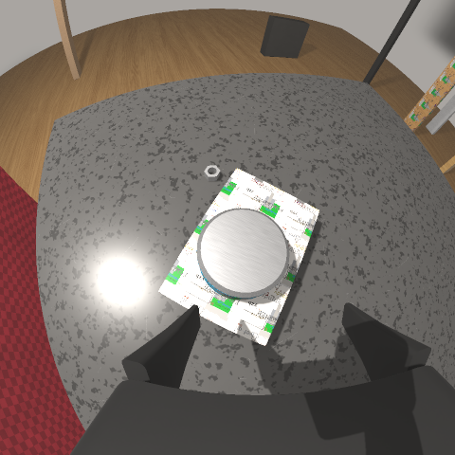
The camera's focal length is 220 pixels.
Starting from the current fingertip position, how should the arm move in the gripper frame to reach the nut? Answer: Left 3 inches / up 5 inches / forward 7 inches.
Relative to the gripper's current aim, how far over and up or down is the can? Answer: Left 1 inch / up 1 inch.
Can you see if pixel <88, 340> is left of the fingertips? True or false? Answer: True.
